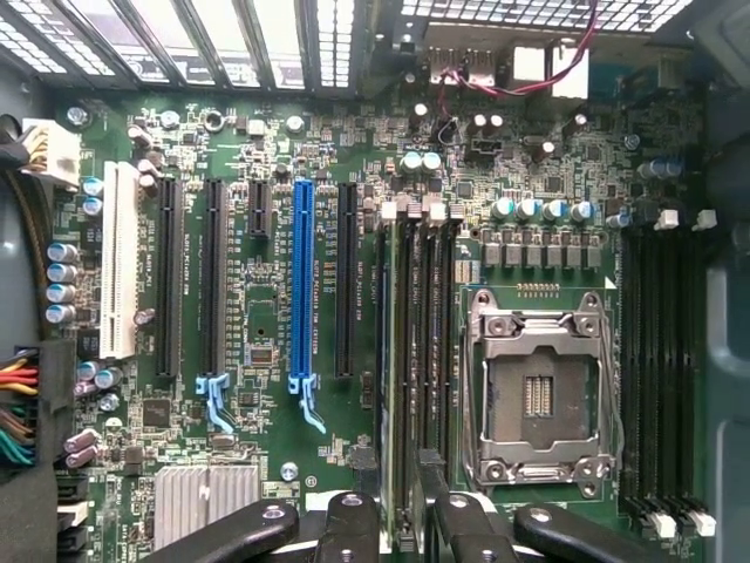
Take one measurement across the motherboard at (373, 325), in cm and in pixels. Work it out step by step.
Actual size ≈ 31.5 cm
Opposite edges: (54, 326), (699, 324)
Size in the image = √((699 − 54)² + (326 − 324)²) = 645 px
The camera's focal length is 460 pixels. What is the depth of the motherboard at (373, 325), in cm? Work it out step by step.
Distance = focal length × actual size / size in the image = 460 × 31.5 / 645 = 22.5 cm
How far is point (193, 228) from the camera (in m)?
0.218
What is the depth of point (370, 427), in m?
0.223
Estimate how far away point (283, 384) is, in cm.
22.0
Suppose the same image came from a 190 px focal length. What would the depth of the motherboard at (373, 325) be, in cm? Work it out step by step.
Distance = focal length × actual size / size in the image = 190 × 31.5 / 645 = 9.3 cm
